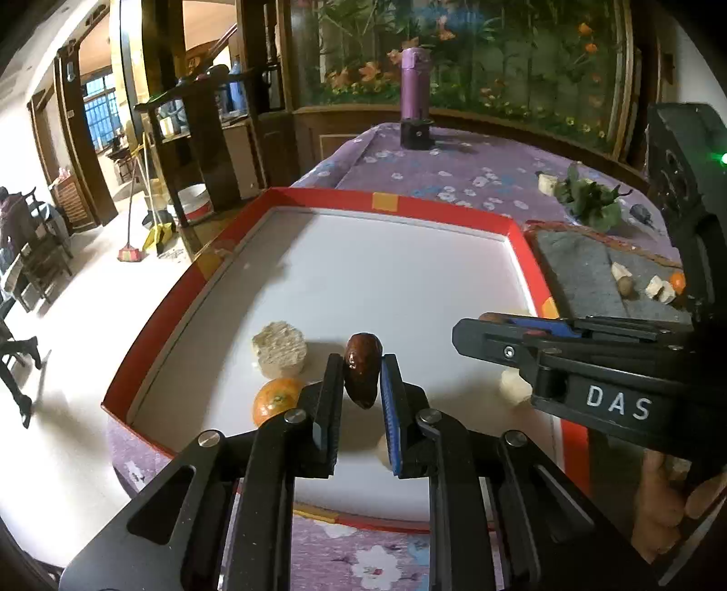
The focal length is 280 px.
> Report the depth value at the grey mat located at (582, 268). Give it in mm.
227mm
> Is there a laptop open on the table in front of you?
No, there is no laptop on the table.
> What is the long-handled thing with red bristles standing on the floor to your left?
Broom
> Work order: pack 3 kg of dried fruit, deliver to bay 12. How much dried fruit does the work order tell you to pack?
3 kg
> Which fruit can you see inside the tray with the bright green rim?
The tray's rim is red, not green.
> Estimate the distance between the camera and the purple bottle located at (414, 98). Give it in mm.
490mm
